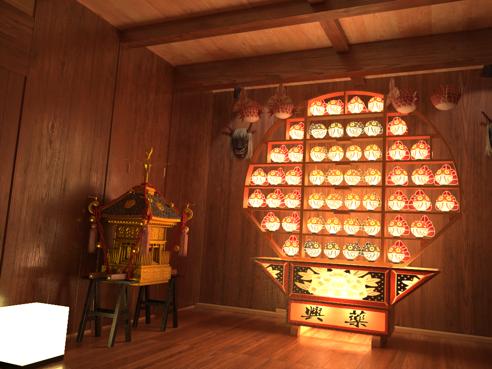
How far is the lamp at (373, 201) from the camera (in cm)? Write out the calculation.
Opposite edges: (363, 206), (379, 196)
Real span ≈ 15.7 cm
Span in pixels = √((379 − 363)² + (206 − 196)²) = 19 px
Focal length ≈ 420 px
Distance from the camera = focal length × real span / span in pixels = 420 × 15.7 / 19 = 347.1 cm
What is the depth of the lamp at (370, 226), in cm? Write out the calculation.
Opposite edges: (364, 220), (378, 232)
Real span ≈ 16.0 cm
Span in pixels = √((378 − 364)² + (232 − 220)²) = 18 px
Distance from the camera = focal length × real span / span in pixels = 420 × 16.0 / 18 = 373.3 cm
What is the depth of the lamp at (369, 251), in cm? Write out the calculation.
Opposite edges: (363, 245), (377, 257)
Real span ≈ 16.2 cm
Span in pixels = √((377 − 363)² + (257 − 245)²) = 18 px
Distance from the camera = focal length × real span / span in pixels = 420 × 16.2 / 18 = 378.0 cm
